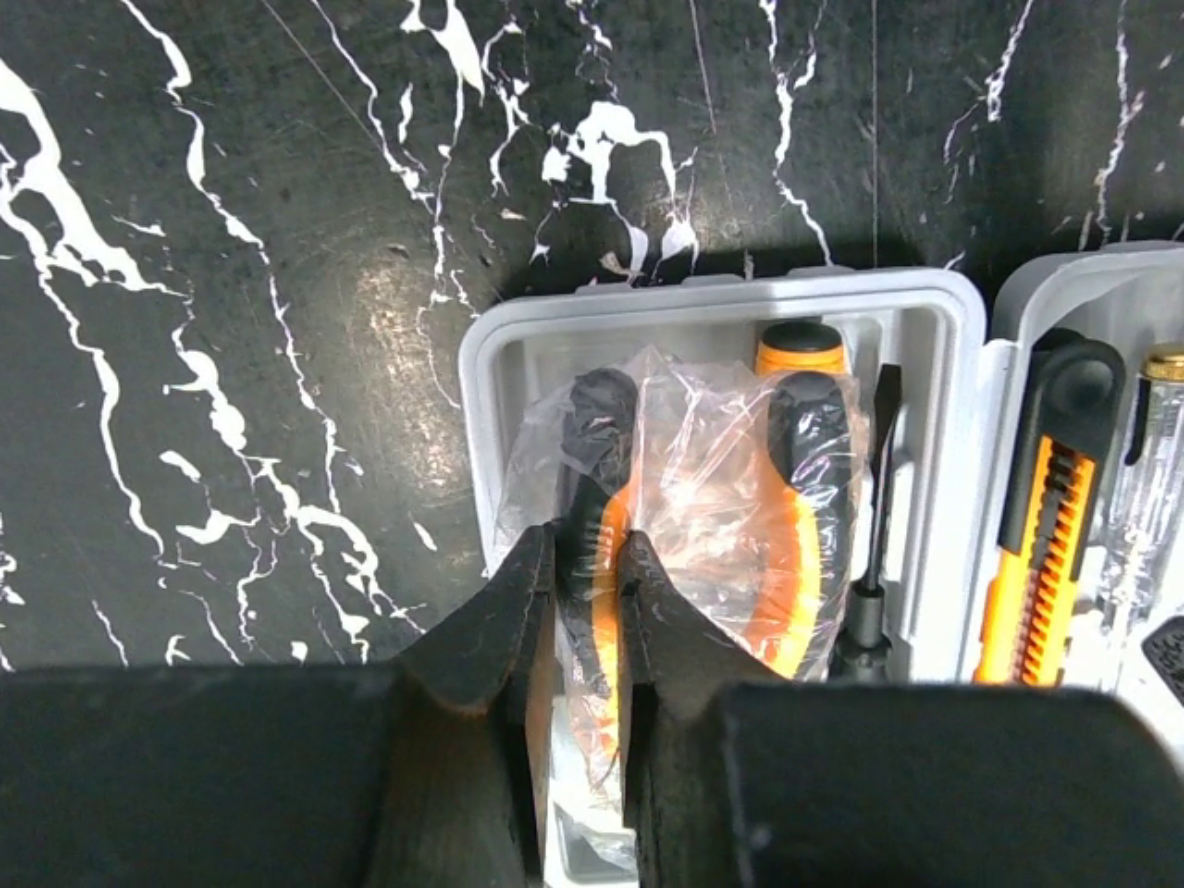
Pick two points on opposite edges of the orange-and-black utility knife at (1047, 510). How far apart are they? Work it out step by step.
Real size ≈ 2.4 cm
Endpoints: (1004, 503), (1090, 518)
Apparent size = √((1090 - 1004)² + (518 - 503)²) = 87 px
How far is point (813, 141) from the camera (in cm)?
16.8
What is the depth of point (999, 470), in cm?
17.9
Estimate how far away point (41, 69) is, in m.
0.16
